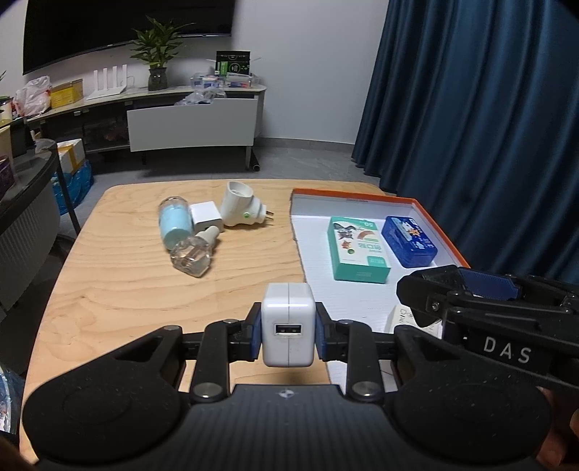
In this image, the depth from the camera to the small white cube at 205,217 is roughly 36.1 centimeters.
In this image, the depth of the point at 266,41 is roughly 122.2 centimeters.
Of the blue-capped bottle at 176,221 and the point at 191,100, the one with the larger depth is the point at 191,100.
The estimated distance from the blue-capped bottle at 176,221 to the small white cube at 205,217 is 4.9 centimeters.
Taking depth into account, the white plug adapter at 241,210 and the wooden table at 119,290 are 19.3 centimeters apart.
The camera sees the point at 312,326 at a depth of 12.8 centimeters.
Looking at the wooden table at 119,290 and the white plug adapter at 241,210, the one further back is the white plug adapter.
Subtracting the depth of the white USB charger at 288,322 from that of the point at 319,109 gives 145.7 centimeters.
